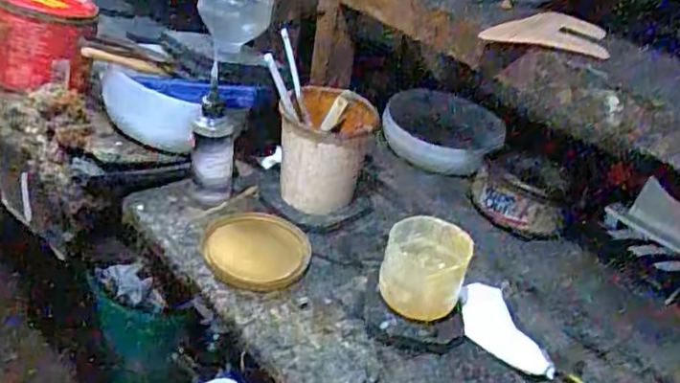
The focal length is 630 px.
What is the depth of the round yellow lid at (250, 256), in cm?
57.8
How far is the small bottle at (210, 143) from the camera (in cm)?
61.5
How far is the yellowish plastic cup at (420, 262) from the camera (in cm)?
53.5
